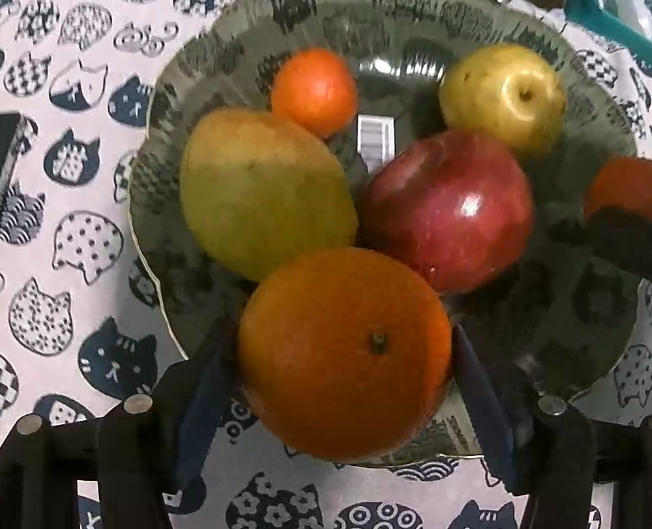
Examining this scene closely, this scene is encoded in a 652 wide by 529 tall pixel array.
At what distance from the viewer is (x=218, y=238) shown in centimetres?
13.7

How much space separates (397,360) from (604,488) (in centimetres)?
17.9

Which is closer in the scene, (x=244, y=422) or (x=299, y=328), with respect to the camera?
(x=299, y=328)

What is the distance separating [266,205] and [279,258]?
20mm

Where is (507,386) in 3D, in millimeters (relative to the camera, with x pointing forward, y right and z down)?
(83, 41, 29)

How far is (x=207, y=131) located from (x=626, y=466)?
0.526 ft

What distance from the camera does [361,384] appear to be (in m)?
0.094

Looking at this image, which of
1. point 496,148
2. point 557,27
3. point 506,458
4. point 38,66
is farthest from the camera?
point 557,27

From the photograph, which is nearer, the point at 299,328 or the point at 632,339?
the point at 299,328

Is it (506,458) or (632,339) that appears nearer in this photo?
(506,458)

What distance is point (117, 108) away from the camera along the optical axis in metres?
0.197

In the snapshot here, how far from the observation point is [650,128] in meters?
0.219

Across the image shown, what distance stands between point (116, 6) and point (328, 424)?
0.908 feet

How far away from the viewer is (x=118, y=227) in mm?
184

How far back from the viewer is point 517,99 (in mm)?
141

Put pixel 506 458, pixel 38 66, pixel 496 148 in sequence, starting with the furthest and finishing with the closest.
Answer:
pixel 38 66, pixel 496 148, pixel 506 458

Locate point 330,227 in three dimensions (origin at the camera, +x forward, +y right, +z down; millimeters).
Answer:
(139, 2, -13)

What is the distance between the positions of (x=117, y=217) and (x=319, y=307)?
13.9cm

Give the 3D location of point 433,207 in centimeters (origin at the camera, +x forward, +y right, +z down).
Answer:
(13.5, 3.8, -1.9)

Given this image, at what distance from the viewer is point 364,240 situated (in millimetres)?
155

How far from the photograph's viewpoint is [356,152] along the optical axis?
8.09 inches

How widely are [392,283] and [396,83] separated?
0.525ft

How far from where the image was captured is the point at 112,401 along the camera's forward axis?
15.8 cm
